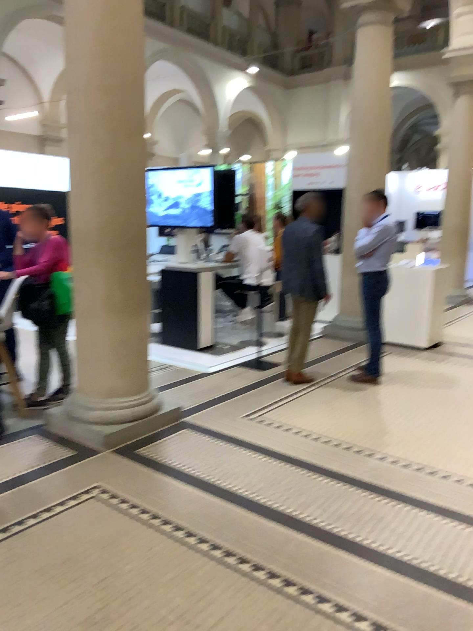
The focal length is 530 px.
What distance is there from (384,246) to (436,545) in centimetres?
296

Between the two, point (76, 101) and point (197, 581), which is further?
point (76, 101)

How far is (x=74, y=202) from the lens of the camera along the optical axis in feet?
11.4

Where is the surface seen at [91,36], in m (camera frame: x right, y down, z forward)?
(-0.92, -1.73, 3.29)

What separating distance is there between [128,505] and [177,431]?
3.44 feet

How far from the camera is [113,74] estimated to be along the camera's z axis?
132 inches

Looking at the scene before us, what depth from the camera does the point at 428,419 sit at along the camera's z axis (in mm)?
4141

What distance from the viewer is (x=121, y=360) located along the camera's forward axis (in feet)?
12.1

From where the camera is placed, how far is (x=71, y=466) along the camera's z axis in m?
3.24

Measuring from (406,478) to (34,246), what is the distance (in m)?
3.13

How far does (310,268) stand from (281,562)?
2853mm

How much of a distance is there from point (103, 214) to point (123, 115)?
25.7 inches

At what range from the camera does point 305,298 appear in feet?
15.6

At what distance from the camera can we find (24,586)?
7.17ft

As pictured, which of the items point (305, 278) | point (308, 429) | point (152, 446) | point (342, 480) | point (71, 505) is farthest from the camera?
point (305, 278)

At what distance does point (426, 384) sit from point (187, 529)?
3119 millimetres

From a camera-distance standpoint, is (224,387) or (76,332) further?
(224,387)

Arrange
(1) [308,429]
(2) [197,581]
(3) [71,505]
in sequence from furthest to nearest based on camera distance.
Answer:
(1) [308,429]
(3) [71,505]
(2) [197,581]

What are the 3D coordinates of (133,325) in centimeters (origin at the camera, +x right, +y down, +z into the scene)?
(-74, 8, 373)

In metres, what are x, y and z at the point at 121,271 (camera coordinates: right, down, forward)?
(-0.80, -0.29, 3.59)

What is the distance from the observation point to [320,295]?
479 centimetres

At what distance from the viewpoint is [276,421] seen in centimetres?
406
